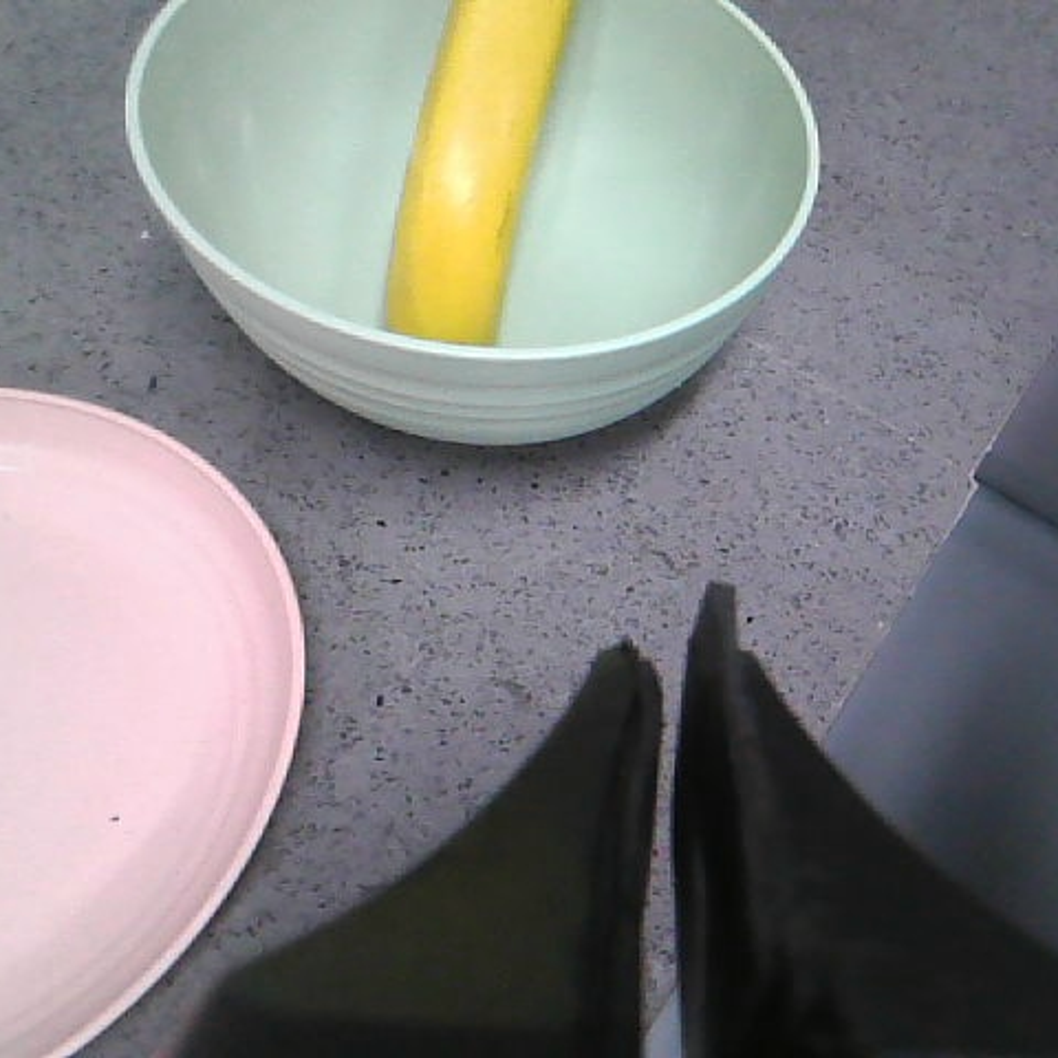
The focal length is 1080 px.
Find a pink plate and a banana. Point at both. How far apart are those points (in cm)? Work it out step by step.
Pink plate: at (104, 706), depth ≈ 29.2 cm
Banana: at (477, 166), depth ≈ 35.2 cm
Difference across the image ≈ 18.5 cm
Depth difference = 35.2 − 29.2 = 6.0 cm
Straight-line distance = √(difference across the image² + depth difference²) = √(18.5² + 6.0²) = 19.4 cm
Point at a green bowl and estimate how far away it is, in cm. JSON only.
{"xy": [512, 386], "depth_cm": 27.5}
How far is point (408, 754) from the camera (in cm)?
30.2
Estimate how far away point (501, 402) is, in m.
0.28
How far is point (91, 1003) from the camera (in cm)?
24.0
